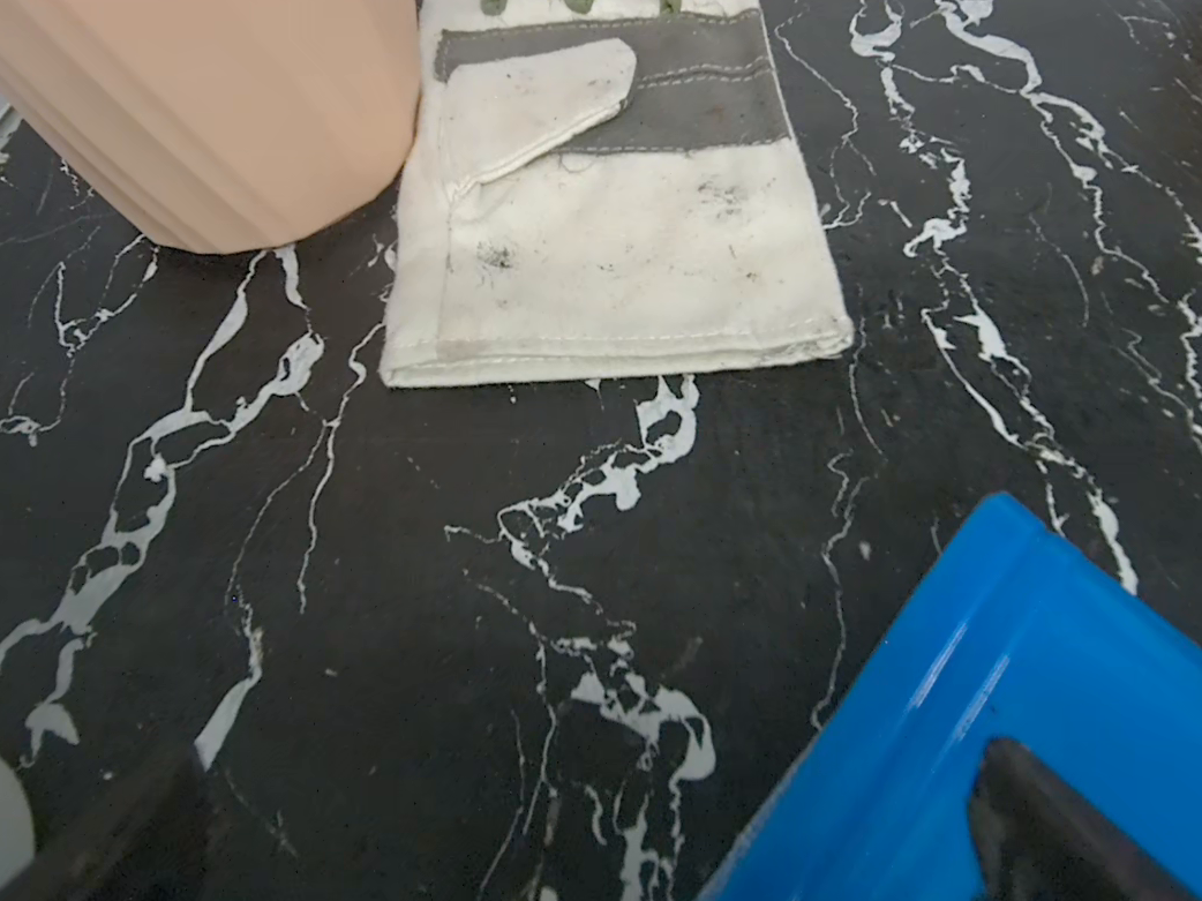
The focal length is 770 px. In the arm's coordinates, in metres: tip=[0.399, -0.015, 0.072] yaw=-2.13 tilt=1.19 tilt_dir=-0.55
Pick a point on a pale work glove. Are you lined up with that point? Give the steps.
Pale work glove: at (617, 174)
Going straight down, the gripper lands at: (609, 879)
Offset right in the picture ≈ 0.005 m
Offset up in the picture ≈ 0.180 m
Picture right, in the arm's axes = (cos(yaw), sin(yaw)) = (cos(-2.13), sin(-2.13)) = (-0.531, -0.848)
Picture up, in the arm's axes = (-sin(yaw), cos(yaw)) = (0.848, -0.531)
Move = offset right · picture right + offset up · picture up = 0.005 · (-0.531, -0.848) + 0.180 · (0.848, -0.531) = (0.150, -0.100) m
New position = tip + move = (0.399, -0.015) + (0.150, -0.100) = (0.549, -0.115) m
Length of the move = √(0.150² + (-0.100)²) = 0.180 m
Lined up (within 0.02 m)? 0.180 ≥ 0.02, so no
